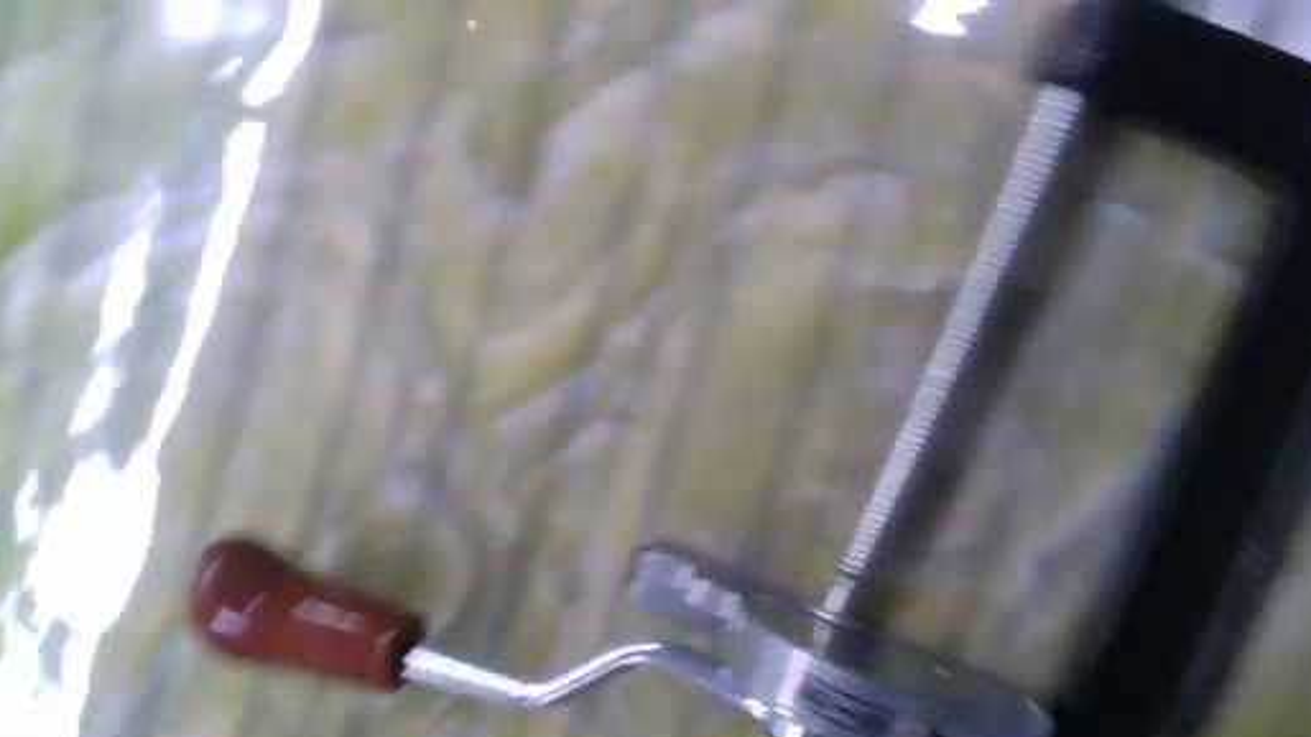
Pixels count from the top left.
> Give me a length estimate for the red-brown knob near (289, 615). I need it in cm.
7.3
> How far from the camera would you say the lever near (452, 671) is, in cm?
39.7
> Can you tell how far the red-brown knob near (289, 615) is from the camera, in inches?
15.1
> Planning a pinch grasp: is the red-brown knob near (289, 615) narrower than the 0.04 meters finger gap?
Yep.
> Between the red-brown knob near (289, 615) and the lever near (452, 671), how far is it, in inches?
2.2
